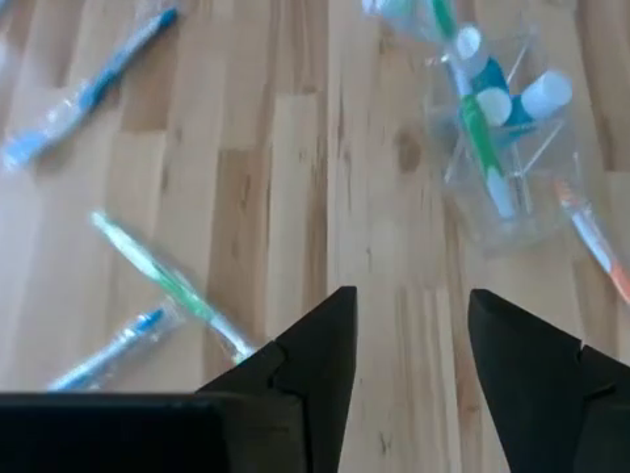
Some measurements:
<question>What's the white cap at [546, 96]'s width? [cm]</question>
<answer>3.1 centimeters</answer>
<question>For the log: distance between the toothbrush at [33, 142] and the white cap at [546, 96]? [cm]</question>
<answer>38.0 centimeters</answer>
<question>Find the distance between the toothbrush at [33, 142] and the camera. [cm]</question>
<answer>33.2 centimeters</answer>
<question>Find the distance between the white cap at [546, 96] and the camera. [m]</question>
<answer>0.245 meters</answer>
